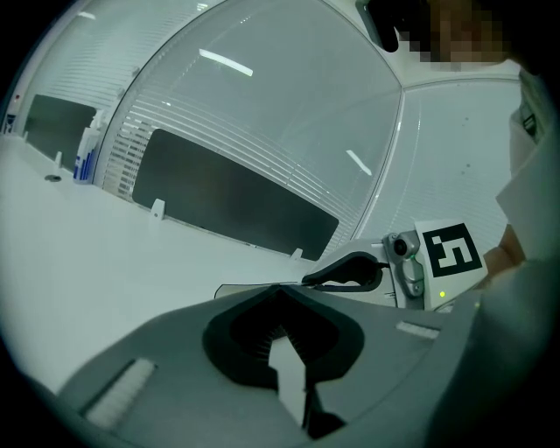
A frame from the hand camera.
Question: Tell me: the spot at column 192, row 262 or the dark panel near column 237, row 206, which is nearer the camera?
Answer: spot at column 192, row 262

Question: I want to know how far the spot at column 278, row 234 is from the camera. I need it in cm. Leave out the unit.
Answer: 49.1

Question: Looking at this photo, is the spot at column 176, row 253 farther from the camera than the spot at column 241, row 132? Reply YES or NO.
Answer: NO

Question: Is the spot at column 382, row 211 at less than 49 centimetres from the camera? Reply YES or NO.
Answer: NO

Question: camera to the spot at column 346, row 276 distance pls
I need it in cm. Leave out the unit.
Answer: 16.1

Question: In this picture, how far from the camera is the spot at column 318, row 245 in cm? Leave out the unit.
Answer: 59.5

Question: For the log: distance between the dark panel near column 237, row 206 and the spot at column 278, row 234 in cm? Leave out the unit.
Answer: 18.3

